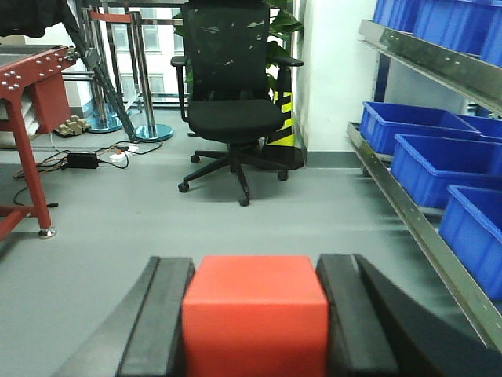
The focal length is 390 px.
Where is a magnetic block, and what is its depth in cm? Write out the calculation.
Pixel: (255, 310)
Endpoints: (183, 316), (328, 316)
Size in the image = 328 − 183 = 145 px
True size ≈ 3.2 cm
Distance from the camera = focal length × true size / size in the image = 390 × 3.2 / 145 = 8.6 cm
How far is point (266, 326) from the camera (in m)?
0.09
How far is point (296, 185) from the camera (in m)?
2.21
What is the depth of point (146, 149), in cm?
265.5
